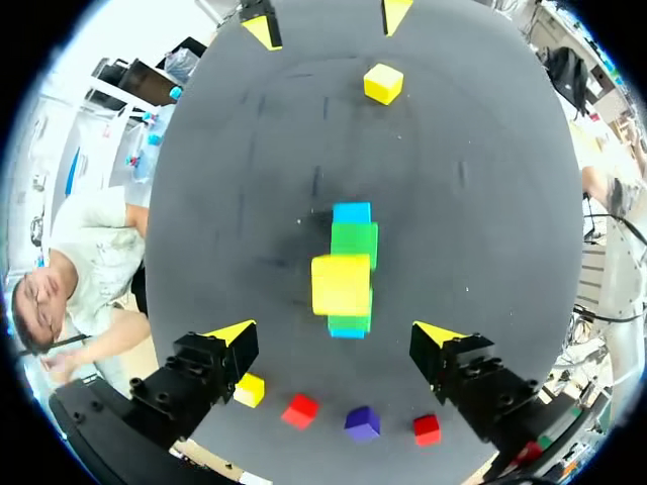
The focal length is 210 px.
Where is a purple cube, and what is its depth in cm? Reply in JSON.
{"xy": [362, 421], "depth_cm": 17.4}
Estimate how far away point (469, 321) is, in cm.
17.5
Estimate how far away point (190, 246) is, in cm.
23.5
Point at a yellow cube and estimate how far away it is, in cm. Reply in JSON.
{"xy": [340, 275], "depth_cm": 11.1}
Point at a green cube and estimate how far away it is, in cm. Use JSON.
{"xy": [351, 237], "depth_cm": 13.8}
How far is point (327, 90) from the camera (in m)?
0.198
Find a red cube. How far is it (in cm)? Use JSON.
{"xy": [299, 414], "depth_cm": 18.2}
